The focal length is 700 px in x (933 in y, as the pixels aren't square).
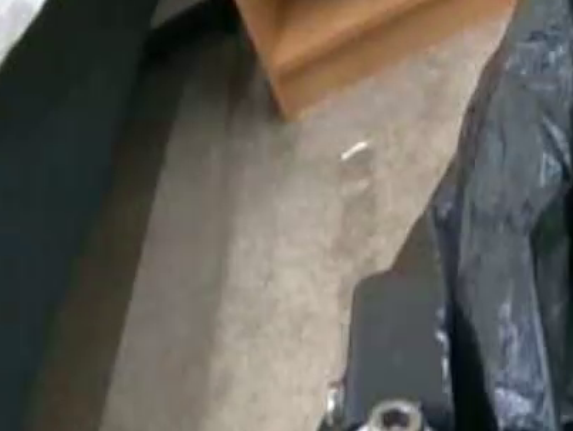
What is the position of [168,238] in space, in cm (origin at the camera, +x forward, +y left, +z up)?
(103.1, 16.2, -2.5)

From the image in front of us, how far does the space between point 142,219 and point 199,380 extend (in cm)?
32.9

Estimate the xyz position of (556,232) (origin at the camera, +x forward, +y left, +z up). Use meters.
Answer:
(0.103, -0.042, -0.002)

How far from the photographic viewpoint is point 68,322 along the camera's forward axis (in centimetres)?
101.9

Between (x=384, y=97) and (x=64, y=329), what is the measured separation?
50.1 centimetres

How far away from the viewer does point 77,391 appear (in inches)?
36.08

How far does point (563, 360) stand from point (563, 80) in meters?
0.035

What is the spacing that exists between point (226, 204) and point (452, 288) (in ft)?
2.979

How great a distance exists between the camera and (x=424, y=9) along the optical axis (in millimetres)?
975

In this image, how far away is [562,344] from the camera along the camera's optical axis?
0.097 metres

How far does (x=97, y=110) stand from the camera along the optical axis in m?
0.781

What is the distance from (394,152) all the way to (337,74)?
18.5cm

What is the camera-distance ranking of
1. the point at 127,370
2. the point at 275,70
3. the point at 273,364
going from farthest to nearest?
the point at 275,70 → the point at 127,370 → the point at 273,364

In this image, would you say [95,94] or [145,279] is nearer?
[95,94]

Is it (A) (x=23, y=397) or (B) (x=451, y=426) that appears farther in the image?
(A) (x=23, y=397)

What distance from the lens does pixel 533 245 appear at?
3.90 inches

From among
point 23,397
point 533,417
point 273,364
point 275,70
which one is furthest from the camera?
point 275,70

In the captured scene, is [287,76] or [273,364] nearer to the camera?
[273,364]

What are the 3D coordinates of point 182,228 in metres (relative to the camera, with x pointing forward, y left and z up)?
(1.029, 0.142, -0.015)

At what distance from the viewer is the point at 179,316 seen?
906 mm

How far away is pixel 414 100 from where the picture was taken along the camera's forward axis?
3.073 feet

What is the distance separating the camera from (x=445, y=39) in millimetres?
991
